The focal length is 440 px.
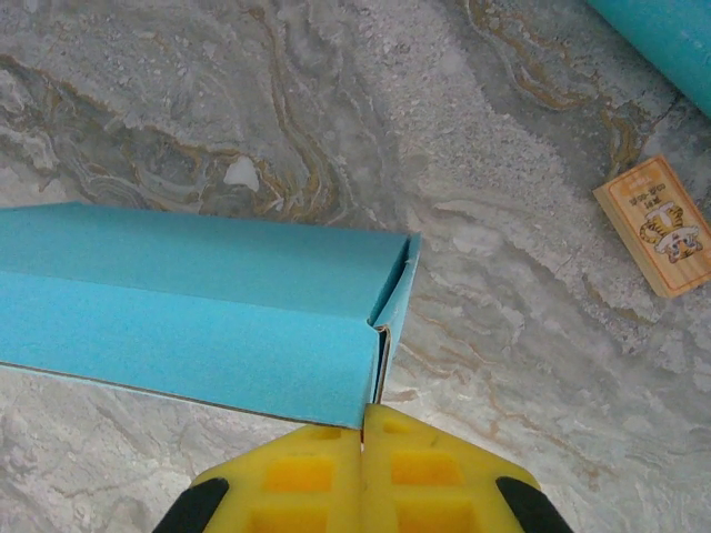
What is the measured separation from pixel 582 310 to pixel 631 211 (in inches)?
2.04

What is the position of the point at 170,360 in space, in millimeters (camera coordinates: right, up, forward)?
(-44, -22, 103)

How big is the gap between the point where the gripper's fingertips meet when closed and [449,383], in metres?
0.14

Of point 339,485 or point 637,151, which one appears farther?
point 637,151

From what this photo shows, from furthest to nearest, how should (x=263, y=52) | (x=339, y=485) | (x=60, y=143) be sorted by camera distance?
1. (x=60, y=143)
2. (x=263, y=52)
3. (x=339, y=485)

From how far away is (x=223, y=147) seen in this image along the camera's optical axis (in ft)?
0.81

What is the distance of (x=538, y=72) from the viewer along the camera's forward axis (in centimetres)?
21.7

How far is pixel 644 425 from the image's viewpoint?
209 mm

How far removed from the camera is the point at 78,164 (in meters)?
0.26

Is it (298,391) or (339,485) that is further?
(298,391)

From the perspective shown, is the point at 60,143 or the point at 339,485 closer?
the point at 339,485

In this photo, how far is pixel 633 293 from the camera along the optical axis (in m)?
0.21

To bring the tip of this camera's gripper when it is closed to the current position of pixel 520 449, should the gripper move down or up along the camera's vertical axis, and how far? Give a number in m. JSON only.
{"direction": "down", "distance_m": 0.057}

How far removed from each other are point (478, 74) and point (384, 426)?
199mm

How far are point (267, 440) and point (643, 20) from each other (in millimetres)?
275

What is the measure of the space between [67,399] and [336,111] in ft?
0.78

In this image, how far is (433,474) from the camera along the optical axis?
0.237ft

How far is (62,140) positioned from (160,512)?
234mm

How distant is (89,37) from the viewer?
0.26 m

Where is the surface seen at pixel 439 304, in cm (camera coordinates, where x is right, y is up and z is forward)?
(4.3, -2.0, 22.6)

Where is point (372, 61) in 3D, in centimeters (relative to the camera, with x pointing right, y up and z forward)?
(0.8, 11.0, 23.2)

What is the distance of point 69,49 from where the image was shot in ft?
0.87

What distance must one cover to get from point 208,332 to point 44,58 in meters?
0.27

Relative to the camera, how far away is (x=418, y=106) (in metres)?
0.23

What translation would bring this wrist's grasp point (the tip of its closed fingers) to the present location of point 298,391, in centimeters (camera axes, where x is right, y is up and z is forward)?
(-1.4, 0.8, 0.1)

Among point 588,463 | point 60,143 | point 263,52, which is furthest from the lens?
point 60,143

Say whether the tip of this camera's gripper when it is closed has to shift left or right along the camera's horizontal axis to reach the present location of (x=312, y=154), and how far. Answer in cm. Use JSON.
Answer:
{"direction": "left", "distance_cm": 2.5}
